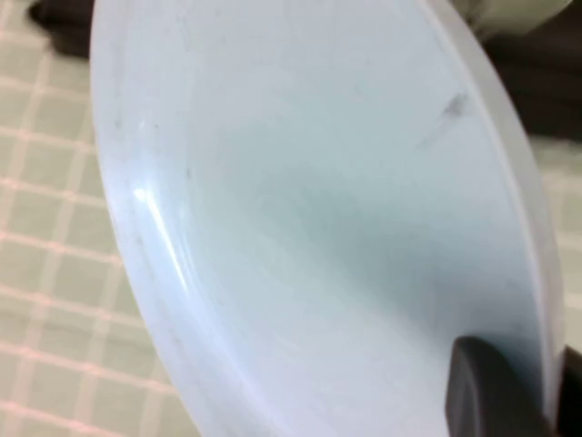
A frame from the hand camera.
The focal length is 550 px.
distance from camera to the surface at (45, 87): 46.5 centimeters
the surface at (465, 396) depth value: 10.5 centimeters
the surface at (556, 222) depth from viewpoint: 39.8 centimeters
